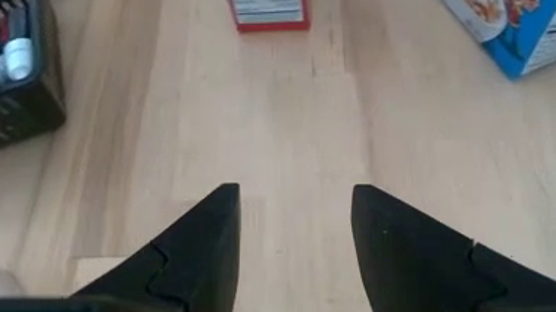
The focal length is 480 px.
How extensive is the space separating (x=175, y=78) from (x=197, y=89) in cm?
1.6

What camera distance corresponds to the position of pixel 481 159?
0.717 ft

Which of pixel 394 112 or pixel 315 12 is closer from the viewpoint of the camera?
pixel 394 112

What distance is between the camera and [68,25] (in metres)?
0.288

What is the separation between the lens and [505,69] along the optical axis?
234mm

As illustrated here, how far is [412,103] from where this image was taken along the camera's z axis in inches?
9.28

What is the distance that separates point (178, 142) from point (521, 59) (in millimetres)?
168

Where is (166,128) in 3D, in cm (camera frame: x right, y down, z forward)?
(-5.8, -1.4, 24.5)

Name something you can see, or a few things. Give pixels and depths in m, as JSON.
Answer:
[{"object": "black bin", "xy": [2, 122], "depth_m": 0.228}]

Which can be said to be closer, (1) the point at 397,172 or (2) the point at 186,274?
(2) the point at 186,274

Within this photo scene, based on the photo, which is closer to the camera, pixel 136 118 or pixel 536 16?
pixel 536 16

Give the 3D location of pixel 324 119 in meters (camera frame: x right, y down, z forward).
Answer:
(0.023, -0.018, 0.237)

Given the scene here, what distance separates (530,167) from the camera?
0.215m

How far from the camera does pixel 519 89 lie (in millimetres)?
233

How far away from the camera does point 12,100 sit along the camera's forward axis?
216 mm

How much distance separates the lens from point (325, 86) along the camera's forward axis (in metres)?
0.246

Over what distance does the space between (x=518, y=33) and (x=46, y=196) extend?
0.778 ft

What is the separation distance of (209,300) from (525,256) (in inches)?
6.60
